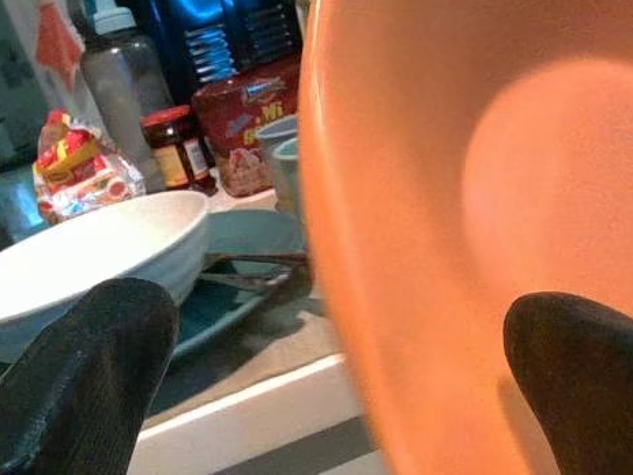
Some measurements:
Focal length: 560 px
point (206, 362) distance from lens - 28 cm.
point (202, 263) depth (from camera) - 30 cm.
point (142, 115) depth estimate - 63 cm.
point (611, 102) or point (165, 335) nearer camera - Point (165, 335).
